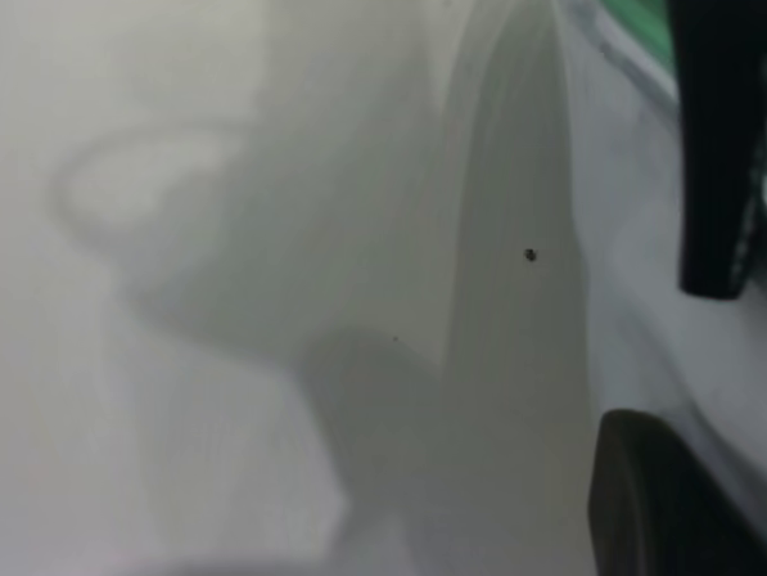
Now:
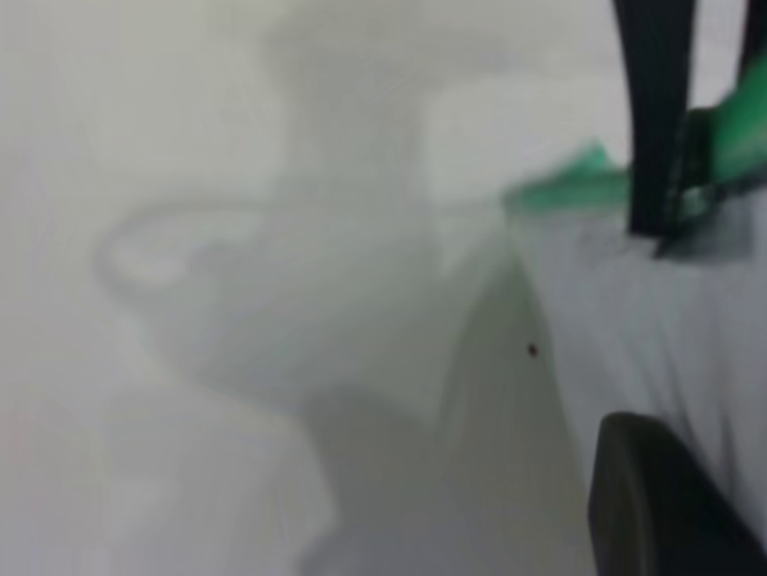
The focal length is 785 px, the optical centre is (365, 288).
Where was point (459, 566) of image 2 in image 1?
[439, 499]
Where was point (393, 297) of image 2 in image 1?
[364, 202]
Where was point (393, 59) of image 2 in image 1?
out of view
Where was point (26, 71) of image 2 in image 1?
out of view
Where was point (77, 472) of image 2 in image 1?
[13, 420]
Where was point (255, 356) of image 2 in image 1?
[207, 279]
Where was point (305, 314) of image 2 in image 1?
[263, 227]
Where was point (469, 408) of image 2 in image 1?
[450, 325]
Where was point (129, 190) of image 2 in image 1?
[50, 88]
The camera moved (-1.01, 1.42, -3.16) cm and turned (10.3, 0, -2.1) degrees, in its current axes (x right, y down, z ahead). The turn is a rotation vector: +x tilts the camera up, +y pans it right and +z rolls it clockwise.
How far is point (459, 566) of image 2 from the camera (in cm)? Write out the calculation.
Match in image 1: (439, 499)
Lens distortion: small
Corrected for the turn = (439, 499) rotated by (-10.3, 0, 2.1) degrees = (433, 663)
Disparity in y = 663 − 566 = 97 px
Pixels from centre = 663 − 288 = 375 px
Depth = (focal length × move down − pixels from centre × move ahead) / disparity = (785 × 1.42 − 375 × (-3.16)) / 97 = (1114.7 − (-1185)) / 97 = 2299.7 / 97 = 23.7 cm
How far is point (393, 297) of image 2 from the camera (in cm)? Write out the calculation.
Match in image 1: (364, 202)
Lens distortion: small
Corrected for the turn = (364, 202) rotated by (-10.3, 0, 2.1) degrees = (365, 344)
Disparity in y = 344 − 297 = 47 px
Pixels from centre = 344 − 288 = 56 px
Depth = (focal length × move down − pixels from centre × move ahead) / disparity = (785 × 1.42 − 56 × (-3.16)) / 47 = (1114.7 − (-176.96)) / 47 = 1291.66 / 47 = 27.5 cm
